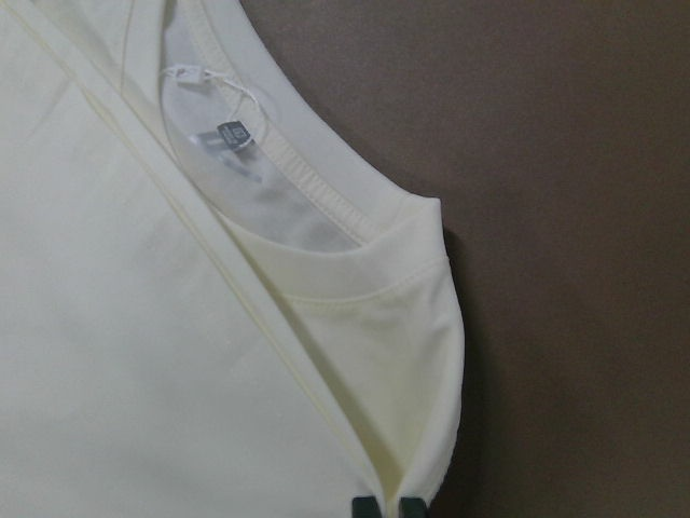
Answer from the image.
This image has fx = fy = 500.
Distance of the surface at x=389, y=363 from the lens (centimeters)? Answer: 21.8 centimeters
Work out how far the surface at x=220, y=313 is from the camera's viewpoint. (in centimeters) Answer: 24.5 centimeters
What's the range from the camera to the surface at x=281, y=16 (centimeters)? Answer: 22.9 centimeters
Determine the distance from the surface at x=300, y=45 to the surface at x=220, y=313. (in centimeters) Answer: 13.1 centimeters
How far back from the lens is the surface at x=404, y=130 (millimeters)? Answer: 211 millimeters
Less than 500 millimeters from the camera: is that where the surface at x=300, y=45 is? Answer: yes
